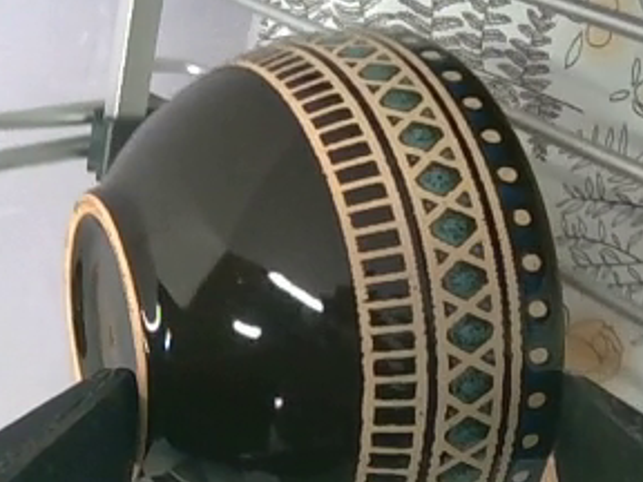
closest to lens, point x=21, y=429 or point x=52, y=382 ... Point x=21, y=429
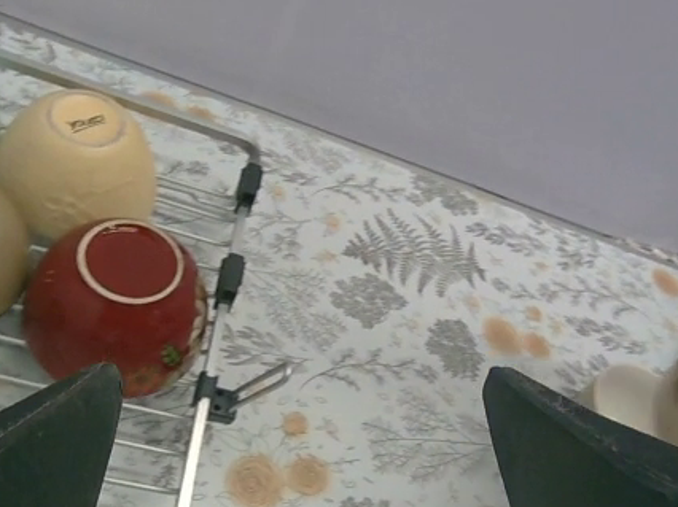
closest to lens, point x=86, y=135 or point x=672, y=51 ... Point x=86, y=135
